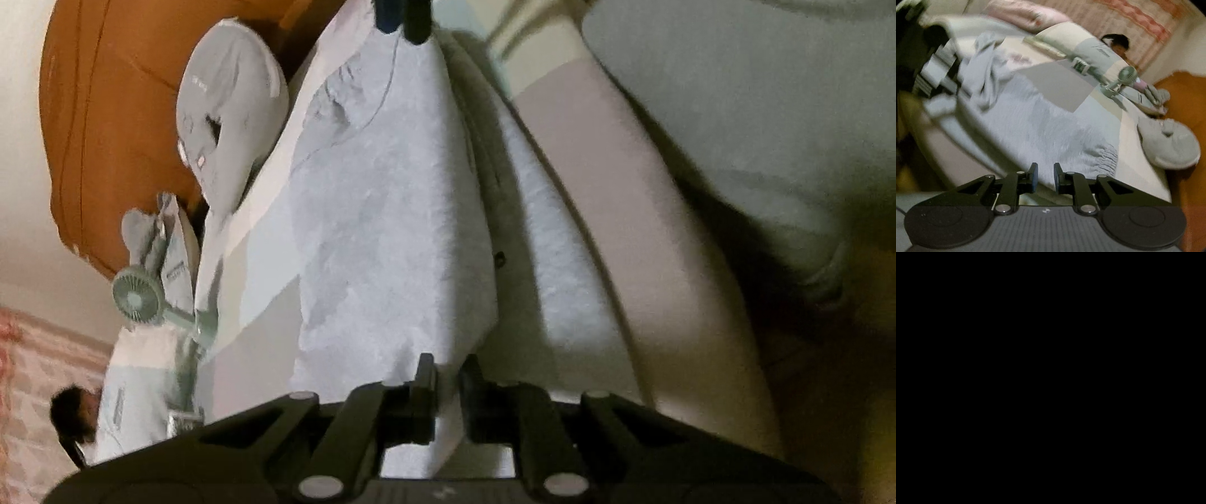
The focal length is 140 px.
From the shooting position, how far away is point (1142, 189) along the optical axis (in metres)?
0.310

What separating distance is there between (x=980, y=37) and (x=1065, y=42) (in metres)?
0.512

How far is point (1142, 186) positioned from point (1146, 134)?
0.259 meters

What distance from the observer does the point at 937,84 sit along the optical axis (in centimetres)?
16.9

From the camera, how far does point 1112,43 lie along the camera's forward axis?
114.4cm

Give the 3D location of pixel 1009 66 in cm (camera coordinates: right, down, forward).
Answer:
(-12.7, -23.5, 45.0)

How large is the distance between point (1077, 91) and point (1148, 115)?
0.726 meters

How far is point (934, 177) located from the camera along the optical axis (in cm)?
15.1

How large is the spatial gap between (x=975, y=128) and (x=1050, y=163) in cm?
14.1

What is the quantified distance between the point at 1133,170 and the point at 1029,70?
0.471 m

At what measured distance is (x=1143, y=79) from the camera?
78.26 inches

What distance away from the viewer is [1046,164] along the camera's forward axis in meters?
0.240

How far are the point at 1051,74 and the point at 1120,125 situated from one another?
1.083 feet

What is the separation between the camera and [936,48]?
0.441 feet

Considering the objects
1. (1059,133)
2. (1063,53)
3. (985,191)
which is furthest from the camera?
(1063,53)

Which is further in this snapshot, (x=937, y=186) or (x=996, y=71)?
(x=996, y=71)

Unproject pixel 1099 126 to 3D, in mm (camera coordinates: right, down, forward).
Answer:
(158, -21, 414)

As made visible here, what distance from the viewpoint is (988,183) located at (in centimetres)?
7.7

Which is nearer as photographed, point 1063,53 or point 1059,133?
point 1059,133

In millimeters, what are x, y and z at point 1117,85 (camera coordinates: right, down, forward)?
(351, -238, 624)

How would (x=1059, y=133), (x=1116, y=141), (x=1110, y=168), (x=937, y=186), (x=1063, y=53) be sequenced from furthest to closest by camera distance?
(x=1063, y=53) > (x=1116, y=141) > (x=1059, y=133) > (x=1110, y=168) > (x=937, y=186)

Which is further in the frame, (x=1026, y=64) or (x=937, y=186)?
(x=1026, y=64)

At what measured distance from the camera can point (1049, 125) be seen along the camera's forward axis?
0.301 m
